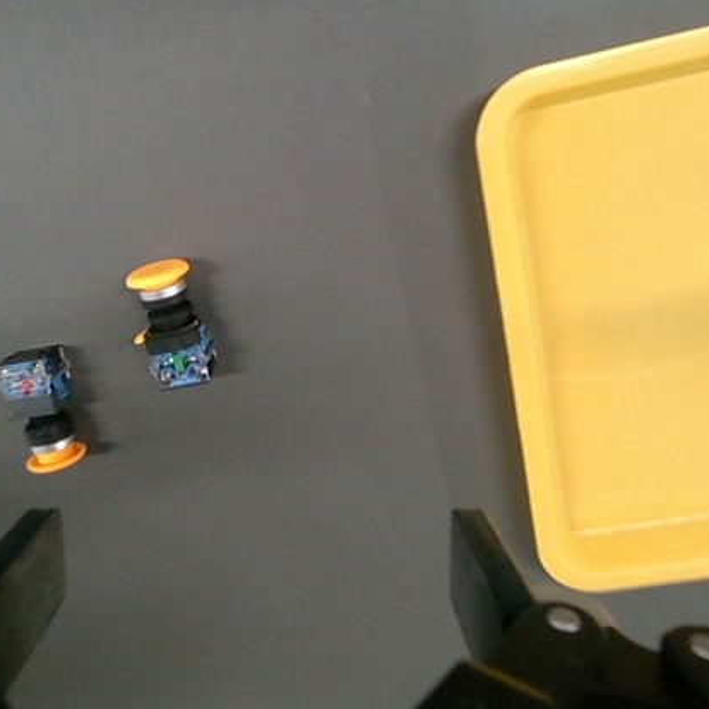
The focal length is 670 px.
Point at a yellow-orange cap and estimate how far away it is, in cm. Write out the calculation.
Location: (154, 276)
Endpoints: (126, 286), (188, 265)
Span in the image = sqrt((188 - 126)**2 + (286 - 265)**2) = 65 px
Actual span ~ 3.9 cm
Distance from the camera = focal length * actual span / span in the image = 670 * 3.9 / 65 = 40.2 cm
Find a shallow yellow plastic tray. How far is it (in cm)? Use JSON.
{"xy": [656, 170], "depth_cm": 37.6}
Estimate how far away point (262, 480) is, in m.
0.465
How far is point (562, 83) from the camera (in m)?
0.341
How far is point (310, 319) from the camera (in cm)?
42.6
